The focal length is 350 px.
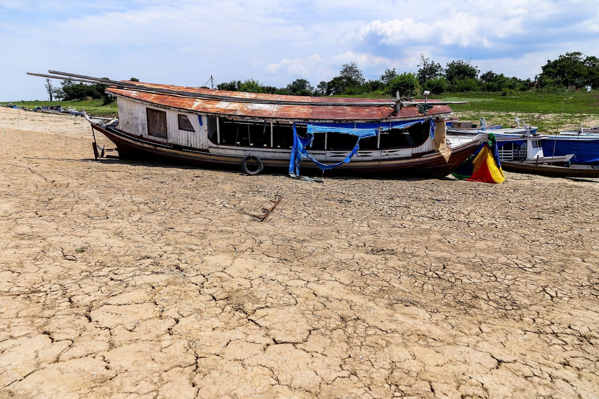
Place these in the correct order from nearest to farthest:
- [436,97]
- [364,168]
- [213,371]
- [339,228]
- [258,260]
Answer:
[213,371] < [258,260] < [339,228] < [364,168] < [436,97]

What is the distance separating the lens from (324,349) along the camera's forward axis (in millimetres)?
4277

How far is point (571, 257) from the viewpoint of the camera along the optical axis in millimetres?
6824

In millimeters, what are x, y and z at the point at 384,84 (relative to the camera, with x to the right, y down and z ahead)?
(12166, -16408, 49594)

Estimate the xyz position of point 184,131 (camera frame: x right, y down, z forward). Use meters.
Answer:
(-4.52, -2.67, 13.62)

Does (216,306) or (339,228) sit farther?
(339,228)

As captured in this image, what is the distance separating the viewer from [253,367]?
3.93 m

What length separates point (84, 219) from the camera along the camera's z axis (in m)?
7.82

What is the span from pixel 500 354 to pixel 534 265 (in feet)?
9.68

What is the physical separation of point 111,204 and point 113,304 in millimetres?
4829

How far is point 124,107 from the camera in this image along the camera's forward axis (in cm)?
1397

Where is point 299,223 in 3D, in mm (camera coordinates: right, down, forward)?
(-4, 572, 8414)

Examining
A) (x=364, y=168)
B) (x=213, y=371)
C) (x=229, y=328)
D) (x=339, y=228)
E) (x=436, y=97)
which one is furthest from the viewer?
(x=436, y=97)

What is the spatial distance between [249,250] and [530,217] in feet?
24.5

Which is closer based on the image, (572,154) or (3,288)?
(3,288)

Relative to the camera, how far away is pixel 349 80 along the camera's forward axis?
56.1m

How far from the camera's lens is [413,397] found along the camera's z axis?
3641mm

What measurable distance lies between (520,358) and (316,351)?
2.50m

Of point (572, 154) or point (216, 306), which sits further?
point (572, 154)

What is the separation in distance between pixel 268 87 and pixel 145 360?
154ft

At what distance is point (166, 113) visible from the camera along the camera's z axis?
13.6 m

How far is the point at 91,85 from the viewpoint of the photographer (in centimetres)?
6022

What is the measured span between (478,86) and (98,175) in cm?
4416
